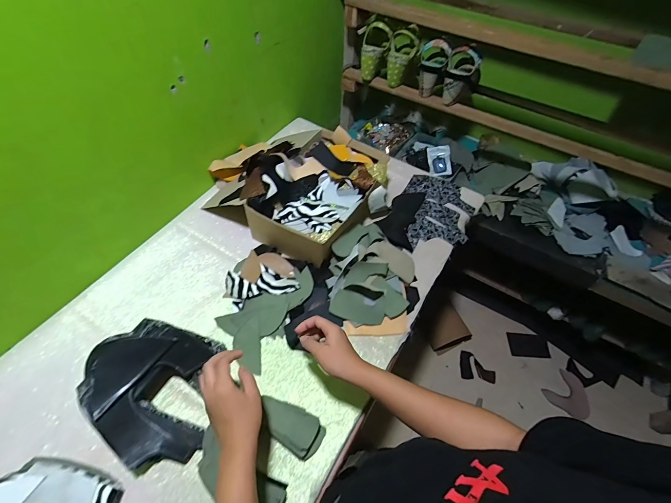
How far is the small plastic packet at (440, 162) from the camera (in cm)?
104.2
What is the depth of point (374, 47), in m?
0.900
